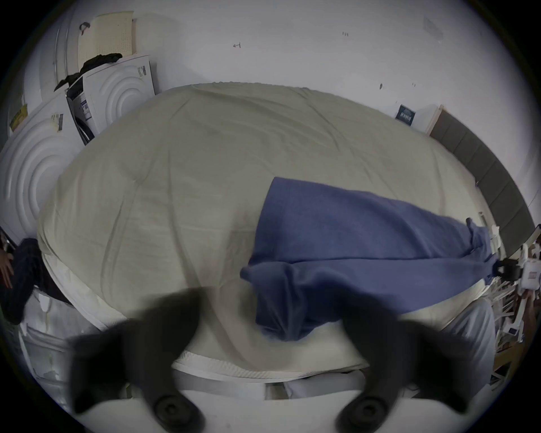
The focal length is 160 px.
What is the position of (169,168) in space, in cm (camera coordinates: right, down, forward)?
(-16.6, -8.0, 22.0)

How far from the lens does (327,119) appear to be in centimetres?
38.5

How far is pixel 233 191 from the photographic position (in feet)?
0.663

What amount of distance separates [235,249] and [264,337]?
0.299 ft

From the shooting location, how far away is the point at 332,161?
260mm

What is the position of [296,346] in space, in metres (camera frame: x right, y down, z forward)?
(0.023, 0.116, 0.112)

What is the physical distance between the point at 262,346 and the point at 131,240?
187mm

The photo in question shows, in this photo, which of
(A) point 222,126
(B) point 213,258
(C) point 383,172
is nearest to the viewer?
(B) point 213,258

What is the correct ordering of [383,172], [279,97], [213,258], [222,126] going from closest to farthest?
1. [213,258]
2. [383,172]
3. [222,126]
4. [279,97]

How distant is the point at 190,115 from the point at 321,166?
37.1cm

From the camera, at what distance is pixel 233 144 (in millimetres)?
263

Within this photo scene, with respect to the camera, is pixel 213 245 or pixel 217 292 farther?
pixel 213 245

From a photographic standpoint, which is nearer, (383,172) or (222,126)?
(383,172)

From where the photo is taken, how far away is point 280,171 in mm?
230

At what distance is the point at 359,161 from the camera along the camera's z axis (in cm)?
27.5

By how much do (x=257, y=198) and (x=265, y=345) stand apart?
0.530ft

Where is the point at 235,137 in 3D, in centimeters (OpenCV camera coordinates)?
(-6.7, -15.2, 27.7)

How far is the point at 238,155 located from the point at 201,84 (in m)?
0.933

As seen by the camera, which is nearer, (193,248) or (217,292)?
(217,292)

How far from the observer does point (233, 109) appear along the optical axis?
1.193ft

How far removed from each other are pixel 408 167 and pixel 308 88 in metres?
0.811

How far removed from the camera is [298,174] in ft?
0.758

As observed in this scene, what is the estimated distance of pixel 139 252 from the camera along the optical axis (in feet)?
0.464
